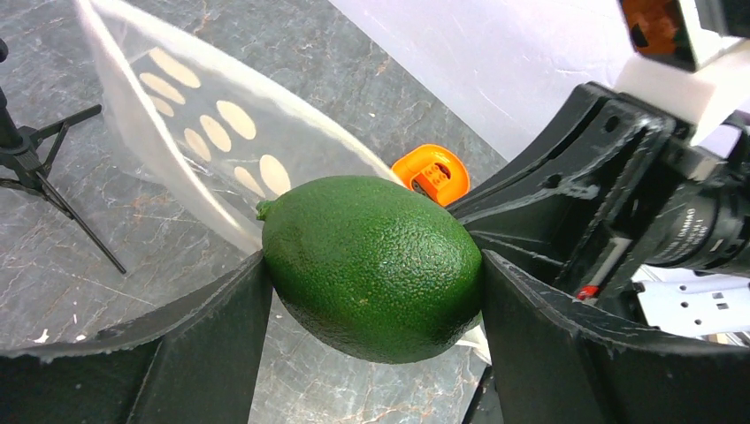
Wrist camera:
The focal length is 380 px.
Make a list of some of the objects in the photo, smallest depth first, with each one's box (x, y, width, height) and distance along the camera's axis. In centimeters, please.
1. black tripod: [0, 39, 126, 235], 28.5 cm
2. orange plastic part: [392, 144, 79, 63], 53.3 cm

